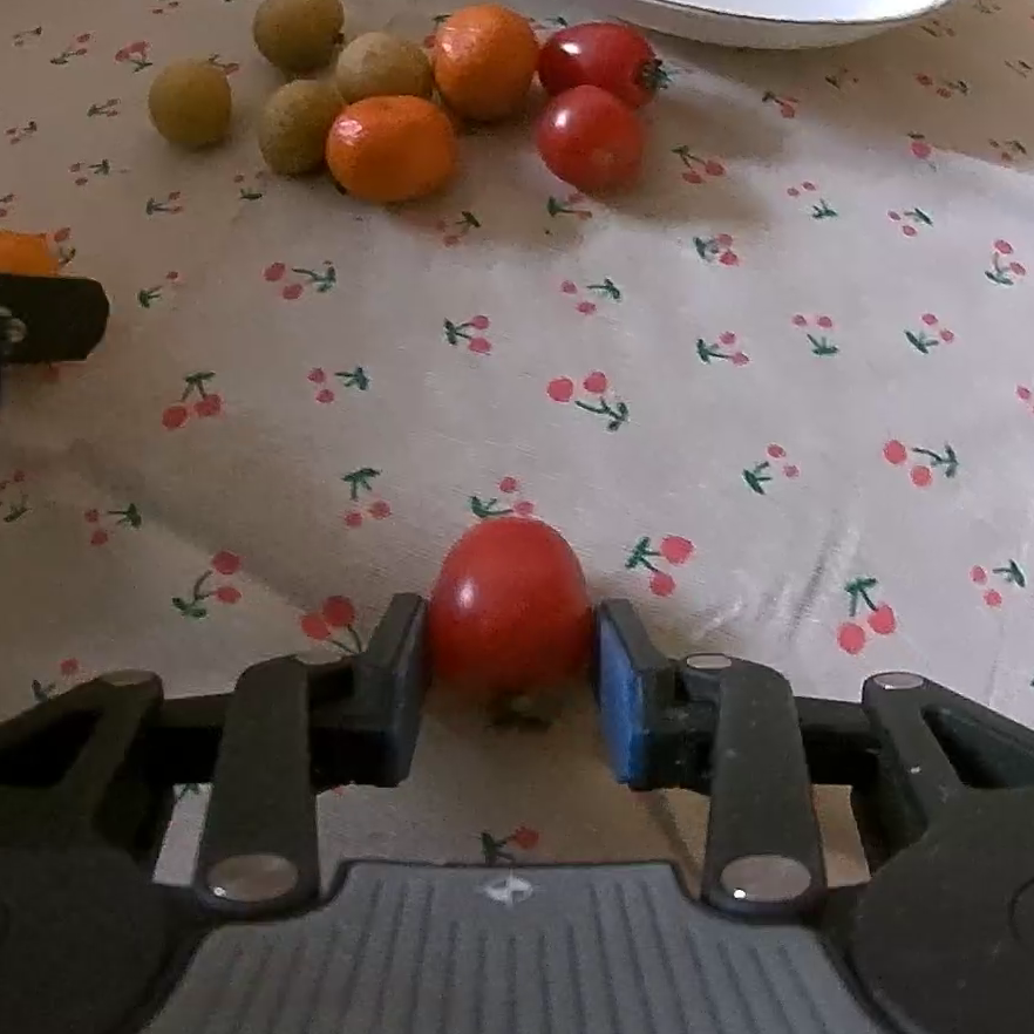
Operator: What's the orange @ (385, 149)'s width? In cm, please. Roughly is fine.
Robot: 3cm
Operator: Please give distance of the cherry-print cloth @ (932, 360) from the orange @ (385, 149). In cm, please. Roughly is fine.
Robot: 15cm
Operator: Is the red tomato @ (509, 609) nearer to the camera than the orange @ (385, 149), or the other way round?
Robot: The red tomato
